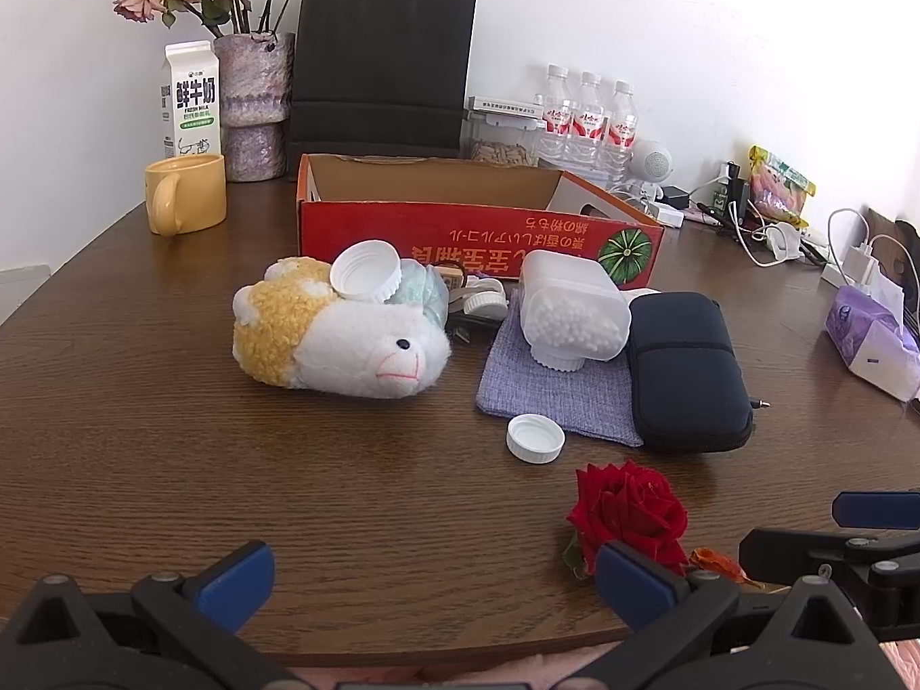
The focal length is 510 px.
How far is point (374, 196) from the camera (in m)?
0.553
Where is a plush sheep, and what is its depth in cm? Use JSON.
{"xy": [297, 334], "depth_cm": 24.6}
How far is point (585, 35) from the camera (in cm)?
64.8
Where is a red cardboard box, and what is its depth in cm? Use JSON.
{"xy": [481, 214], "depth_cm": 37.2}
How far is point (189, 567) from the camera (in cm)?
18.3
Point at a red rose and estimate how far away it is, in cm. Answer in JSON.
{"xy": [628, 502], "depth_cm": 18.9}
